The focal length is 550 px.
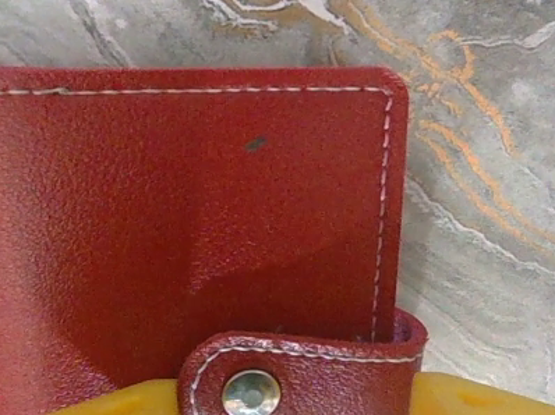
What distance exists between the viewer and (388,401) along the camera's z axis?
9.1 cm

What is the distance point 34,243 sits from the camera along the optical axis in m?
0.087

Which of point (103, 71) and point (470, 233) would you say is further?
point (470, 233)

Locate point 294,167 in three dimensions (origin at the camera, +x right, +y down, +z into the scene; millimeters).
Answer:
(3, -6, 84)

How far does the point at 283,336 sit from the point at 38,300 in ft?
0.132

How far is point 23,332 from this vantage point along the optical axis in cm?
9.1

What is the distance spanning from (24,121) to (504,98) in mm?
78

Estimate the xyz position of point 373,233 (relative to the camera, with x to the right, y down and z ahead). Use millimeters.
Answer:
(15, 4, 88)

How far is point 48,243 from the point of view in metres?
0.087

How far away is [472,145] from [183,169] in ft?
0.167

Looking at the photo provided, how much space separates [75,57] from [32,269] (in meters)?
0.036

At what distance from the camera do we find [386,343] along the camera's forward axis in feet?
0.309

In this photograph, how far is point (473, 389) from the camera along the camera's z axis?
8.3 cm

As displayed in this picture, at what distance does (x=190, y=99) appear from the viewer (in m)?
0.081

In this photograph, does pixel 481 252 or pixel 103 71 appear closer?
pixel 103 71

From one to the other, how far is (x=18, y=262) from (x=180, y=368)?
3.2cm

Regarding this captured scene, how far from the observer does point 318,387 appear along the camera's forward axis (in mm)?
90

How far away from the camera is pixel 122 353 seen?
93 mm

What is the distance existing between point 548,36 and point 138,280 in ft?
0.263

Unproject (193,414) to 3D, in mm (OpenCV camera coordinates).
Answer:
(-14, 34, 90)
